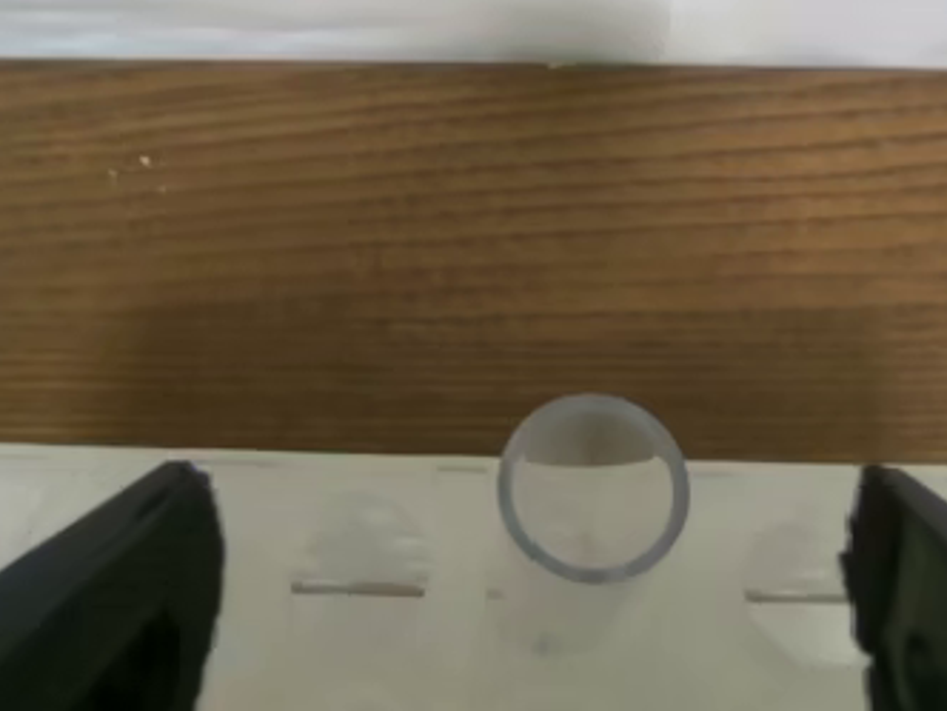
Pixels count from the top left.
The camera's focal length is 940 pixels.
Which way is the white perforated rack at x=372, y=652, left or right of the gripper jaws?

Left

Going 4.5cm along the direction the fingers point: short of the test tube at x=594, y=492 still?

No

